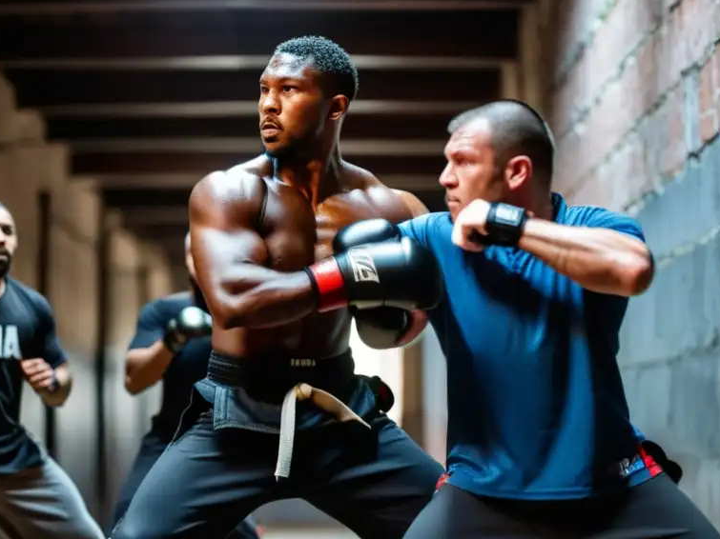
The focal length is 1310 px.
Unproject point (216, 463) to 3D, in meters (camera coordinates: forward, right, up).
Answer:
(2.95, -0.33, -0.44)

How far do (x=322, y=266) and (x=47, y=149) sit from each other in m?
9.59

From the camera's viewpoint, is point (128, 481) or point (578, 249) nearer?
point (578, 249)

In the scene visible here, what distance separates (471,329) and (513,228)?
254 millimetres

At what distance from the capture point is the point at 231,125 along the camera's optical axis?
11.5 meters

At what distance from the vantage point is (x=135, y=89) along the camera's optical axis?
10107 mm

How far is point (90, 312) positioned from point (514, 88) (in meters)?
6.79

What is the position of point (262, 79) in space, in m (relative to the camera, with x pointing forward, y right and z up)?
(3.16, -0.24, 0.46)

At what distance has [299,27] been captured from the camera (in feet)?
29.5

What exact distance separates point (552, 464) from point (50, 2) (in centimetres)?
625

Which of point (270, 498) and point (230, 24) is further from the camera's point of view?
point (230, 24)

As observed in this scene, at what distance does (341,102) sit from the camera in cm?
326

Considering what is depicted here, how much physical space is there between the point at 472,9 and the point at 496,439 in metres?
6.75

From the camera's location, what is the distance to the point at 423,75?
33.5 feet

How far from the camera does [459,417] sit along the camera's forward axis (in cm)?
261

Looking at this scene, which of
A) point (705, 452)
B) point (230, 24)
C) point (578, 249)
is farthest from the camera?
point (230, 24)

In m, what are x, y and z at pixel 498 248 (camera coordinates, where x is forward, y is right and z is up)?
(2.65, 0.28, 0.04)

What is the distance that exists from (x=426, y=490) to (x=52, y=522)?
169cm

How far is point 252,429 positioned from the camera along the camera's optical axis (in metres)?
2.97

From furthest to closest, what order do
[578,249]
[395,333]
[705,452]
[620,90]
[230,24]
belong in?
1. [230,24]
2. [620,90]
3. [705,452]
4. [395,333]
5. [578,249]

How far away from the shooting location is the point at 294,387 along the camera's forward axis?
9.92ft

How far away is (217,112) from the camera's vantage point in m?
11.0

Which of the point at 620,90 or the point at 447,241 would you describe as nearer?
the point at 447,241
